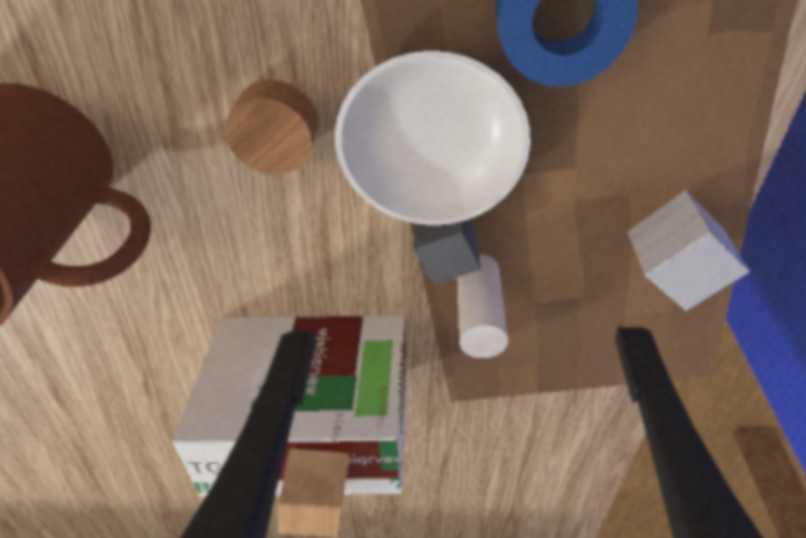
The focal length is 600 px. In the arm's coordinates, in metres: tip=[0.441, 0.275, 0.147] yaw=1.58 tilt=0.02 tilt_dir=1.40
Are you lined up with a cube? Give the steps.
Cube: pixel (446, 250)
Going straight down, the gripper lands at: (452, 62)
Gap right in the picture ≈ -0.006 m
Gap up in the picture ≈ -0.103 m
Picture right, in the arm's axes = (cos(yaw), sin(yaw)) = (cos(1.58), sin(1.58)) = (-0.009, 1.000)
Picture up, in the arm's axes = (-sin(yaw), cos(yaw)) = (-1.000, -0.009)
Move = gap right × picture right + gap up × picture up = -0.006 × (-0.009, 1.000) + (-0.103) × (-1.000, -0.009) = (0.103, -0.005) m
Goal = tip + move = (0.441, 0.275) + (0.103, -0.005) = (0.544, 0.270) m
Distance to move = √(0.103² + (-0.005)²) = 0.103 m
Lined up (within 0.02 m)? 0.103 ≥ 0.02, so no
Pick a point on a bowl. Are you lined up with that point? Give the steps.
Bowl: pixel (431, 138)
Going straight down, the gripper lands at: (452, 62)
Gap right in the picture ≈ -0.012 m
Gap up in the picture ≈ -0.046 m
Picture right, in the arm's axes = (cos(yaw), sin(yaw)) = (cos(1.58), sin(1.58)) = (-0.009, 1.000)
Picture up, in the arm's axes = (-sin(yaw), cos(yaw)) = (-1.000, -0.009)
Move = gap right × picture right + gap up × picture up = -0.012 × (-0.009, 1.000) + (-0.046) × (-1.000, -0.009) = (0.046, -0.012) m
Goal = tip + move = (0.441, 0.275) + (0.046, -0.012) = (0.487, 0.263) m
Distance to move = √(0.046² + (-0.012)²) = 0.048 m
Lined up (within 0.02 m)? 0.048 ≥ 0.02, so no
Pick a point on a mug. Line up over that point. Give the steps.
Mug: pixel (49, 195)
Going straight down, the gripper lands at: (452, 62)
Gap right in the picture ≈ -0.189 m
Gap up in the picture ≈ -0.040 m
Picture right, in the arm's axes = (cos(yaw), sin(yaw)) = (cos(1.58), sin(1.58)) = (-0.009, 1.000)
Picture up, in the arm's axes = (-sin(yaw), cos(yaw)) = (-1.000, -0.009)
Move = gap right × picture right + gap up × picture up = -0.189 × (-0.009, 1.000) + (-0.040) × (-1.000, -0.009) = (0.042, -0.189) m
Goal = tip + move = (0.441, 0.275) + (0.042, -0.189) = (0.483, 0.086) m
Distance to move = √(0.042² + (-0.189)²) = 0.194 m
Lined up to begin with (within 0.02 m)? 0.194 ≥ 0.02, so no
